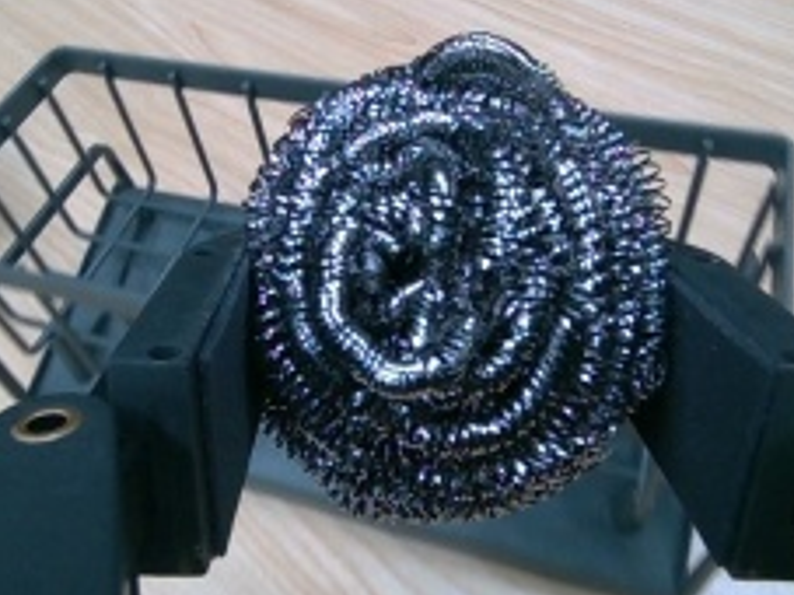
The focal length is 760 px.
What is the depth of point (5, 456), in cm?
6.1
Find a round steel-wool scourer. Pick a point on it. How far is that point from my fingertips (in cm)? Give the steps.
Where the fingertips would meet: pixel (443, 310), depth ≈ 11.2 cm
Round steel-wool scourer: pixel (459, 225), depth ≈ 8.2 cm
Forward = object depth - fingertip depth = 8.2 - 11.2 = -3.0 cm
Right of the fingertips ≈ -0.1 cm
Down from the fingertips ≈ -1.1 cm
Total distance = sqrt(forward^2 + right^2 + down^2) = sqrt((-3.0)^2 + (-0.1)^2 + (-1.1)^2) = 3.2 cm
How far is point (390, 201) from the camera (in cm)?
8.4
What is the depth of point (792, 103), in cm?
34.9
